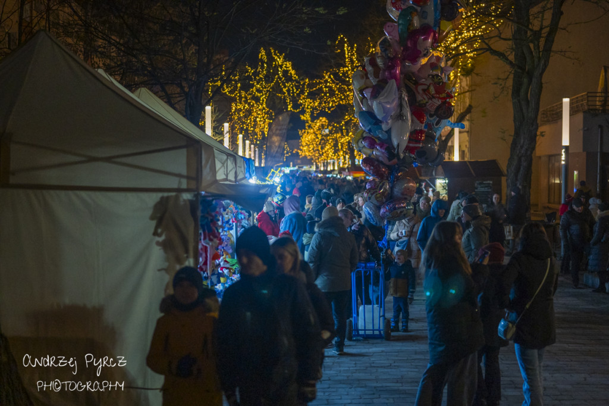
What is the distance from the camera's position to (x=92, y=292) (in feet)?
17.7

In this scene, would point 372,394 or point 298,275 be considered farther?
point 372,394

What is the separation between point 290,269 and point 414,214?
20.3 feet

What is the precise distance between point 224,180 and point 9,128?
308 cm

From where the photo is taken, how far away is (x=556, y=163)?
31672 millimetres

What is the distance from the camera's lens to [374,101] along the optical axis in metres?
9.80

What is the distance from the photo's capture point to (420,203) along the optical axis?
11766 mm

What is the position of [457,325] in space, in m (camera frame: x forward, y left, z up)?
(4.76, -1.22, -0.97)

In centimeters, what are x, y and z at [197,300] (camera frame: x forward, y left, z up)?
(436, 78, -71)

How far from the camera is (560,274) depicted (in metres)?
13.8

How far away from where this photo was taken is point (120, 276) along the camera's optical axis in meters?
5.41

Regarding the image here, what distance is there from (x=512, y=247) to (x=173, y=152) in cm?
1289

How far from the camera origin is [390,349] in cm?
803

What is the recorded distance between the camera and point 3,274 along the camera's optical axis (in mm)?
5230

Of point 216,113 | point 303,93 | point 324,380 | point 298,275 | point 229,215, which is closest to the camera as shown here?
point 298,275

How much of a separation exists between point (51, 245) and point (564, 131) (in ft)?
38.1

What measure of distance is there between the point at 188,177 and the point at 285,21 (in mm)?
10412

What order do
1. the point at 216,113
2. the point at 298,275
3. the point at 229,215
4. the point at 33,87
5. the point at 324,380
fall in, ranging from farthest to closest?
1. the point at 216,113
2. the point at 229,215
3. the point at 324,380
4. the point at 33,87
5. the point at 298,275

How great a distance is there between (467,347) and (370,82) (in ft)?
20.3

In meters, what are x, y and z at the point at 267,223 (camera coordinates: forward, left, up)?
(10.37, 0.64, -0.36)

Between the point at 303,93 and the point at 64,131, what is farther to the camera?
the point at 303,93

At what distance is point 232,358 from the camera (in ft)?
12.7
